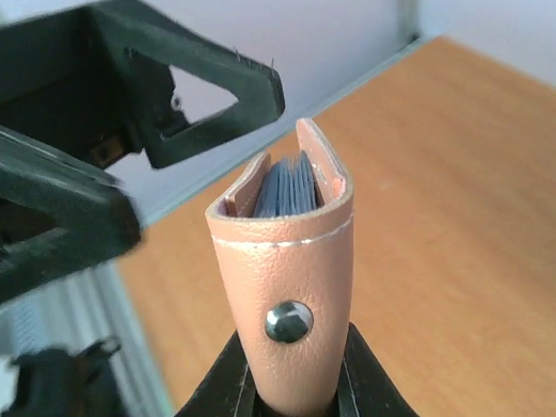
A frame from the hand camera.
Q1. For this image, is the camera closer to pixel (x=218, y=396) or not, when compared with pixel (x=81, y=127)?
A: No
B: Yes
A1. B: Yes

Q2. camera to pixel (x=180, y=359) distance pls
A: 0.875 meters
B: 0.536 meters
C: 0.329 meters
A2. B: 0.536 meters

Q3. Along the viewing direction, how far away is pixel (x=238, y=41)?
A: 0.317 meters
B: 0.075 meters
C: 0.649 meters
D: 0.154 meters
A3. C: 0.649 meters

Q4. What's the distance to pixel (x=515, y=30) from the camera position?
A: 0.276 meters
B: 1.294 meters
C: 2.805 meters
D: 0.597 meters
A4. D: 0.597 meters

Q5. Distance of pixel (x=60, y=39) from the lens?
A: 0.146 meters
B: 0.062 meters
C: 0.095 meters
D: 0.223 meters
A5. A: 0.146 meters

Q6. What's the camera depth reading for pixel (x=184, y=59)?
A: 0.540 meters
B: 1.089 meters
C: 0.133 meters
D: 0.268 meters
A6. C: 0.133 meters

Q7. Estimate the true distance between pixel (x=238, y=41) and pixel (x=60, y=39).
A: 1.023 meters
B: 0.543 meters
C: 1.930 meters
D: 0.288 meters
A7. B: 0.543 meters

